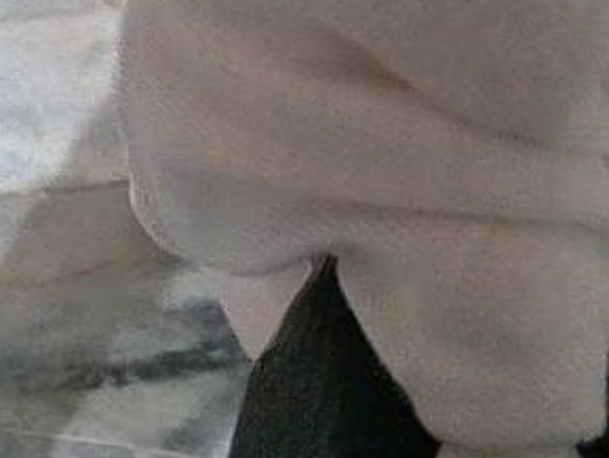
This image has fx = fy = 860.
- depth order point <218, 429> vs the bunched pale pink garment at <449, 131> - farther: Point <218, 429>.
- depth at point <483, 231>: 6.1 cm.
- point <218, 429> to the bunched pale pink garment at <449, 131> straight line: 61.6 cm.
